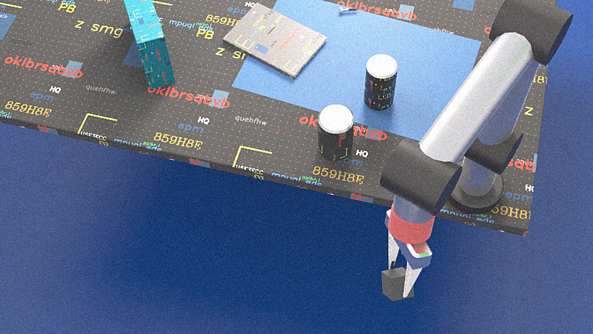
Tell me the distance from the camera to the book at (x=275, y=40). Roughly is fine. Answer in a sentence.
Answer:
The book at (x=275, y=40) lies at roughly 1.8 meters from the camera.
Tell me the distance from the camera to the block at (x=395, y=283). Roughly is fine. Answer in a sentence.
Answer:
The block at (x=395, y=283) lies at roughly 1.4 meters from the camera.
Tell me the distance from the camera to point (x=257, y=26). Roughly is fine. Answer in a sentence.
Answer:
Point (x=257, y=26) lies at roughly 1.9 meters from the camera.
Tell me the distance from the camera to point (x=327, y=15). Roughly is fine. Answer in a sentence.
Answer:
Point (x=327, y=15) lies at roughly 1.9 meters from the camera.
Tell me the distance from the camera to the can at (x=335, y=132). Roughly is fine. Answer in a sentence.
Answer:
The can at (x=335, y=132) lies at roughly 1.6 meters from the camera.
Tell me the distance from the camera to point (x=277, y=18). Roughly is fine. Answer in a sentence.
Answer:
Point (x=277, y=18) lies at roughly 1.9 meters from the camera.
